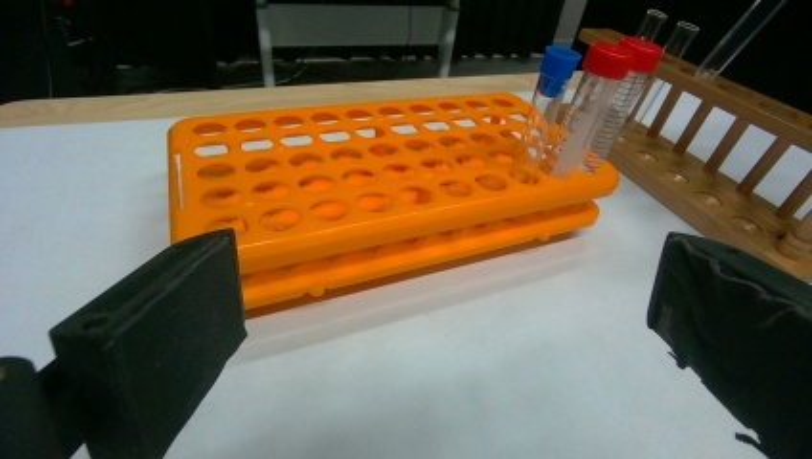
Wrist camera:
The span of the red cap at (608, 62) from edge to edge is 2 centimetres.
